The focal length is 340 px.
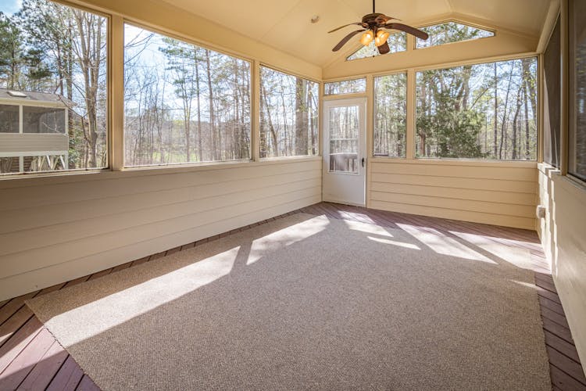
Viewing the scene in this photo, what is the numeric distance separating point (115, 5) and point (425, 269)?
12.9 ft

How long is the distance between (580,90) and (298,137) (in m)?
4.45

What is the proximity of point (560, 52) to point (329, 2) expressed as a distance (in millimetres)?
2968

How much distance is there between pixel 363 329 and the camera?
2.28 meters

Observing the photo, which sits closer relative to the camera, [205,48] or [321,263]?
[321,263]

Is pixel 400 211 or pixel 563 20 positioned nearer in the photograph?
pixel 563 20

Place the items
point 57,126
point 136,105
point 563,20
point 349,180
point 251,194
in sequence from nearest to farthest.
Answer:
point 563,20
point 57,126
point 136,105
point 251,194
point 349,180

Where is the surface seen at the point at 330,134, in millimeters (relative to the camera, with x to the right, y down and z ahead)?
(752, -1217, 6793)

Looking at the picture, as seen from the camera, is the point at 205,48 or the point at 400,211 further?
the point at 400,211

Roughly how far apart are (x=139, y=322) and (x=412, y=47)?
5.58 meters

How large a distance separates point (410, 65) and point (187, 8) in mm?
3612

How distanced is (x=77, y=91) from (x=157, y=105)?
0.83m

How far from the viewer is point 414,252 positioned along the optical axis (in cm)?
389

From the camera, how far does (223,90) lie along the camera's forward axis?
4.62 m

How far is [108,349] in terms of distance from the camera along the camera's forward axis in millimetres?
2049

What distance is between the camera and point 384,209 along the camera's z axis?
6.23 meters

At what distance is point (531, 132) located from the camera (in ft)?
15.7

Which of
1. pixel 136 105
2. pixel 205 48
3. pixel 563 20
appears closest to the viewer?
pixel 563 20

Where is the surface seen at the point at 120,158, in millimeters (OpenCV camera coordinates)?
(-1756, -378, 3490)

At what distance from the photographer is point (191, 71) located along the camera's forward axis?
13.6 feet

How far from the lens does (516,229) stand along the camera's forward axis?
4906 mm

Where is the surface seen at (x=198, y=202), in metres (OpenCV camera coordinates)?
(-1.20, 0.09, 4.35)

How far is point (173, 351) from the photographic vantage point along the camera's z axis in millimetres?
2029
